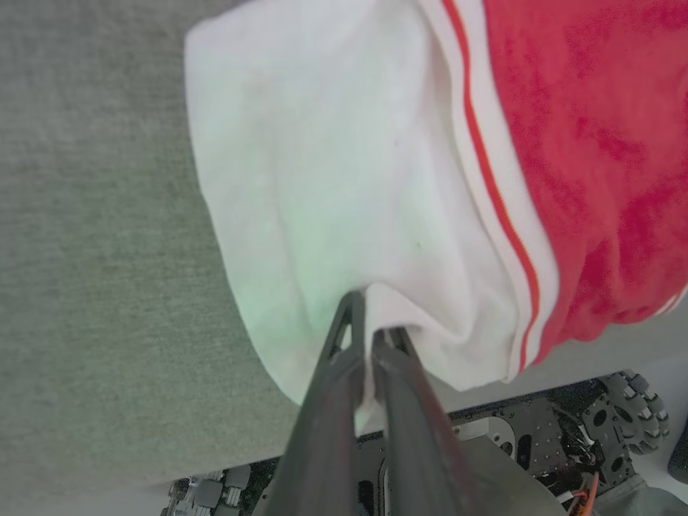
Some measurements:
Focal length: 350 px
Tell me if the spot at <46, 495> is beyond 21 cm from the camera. No.
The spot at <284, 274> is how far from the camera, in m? 0.097
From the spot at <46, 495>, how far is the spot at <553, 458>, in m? 0.498
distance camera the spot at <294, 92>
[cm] 8.7
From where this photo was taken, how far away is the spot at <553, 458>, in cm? 41.7
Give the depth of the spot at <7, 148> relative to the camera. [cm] 8.0
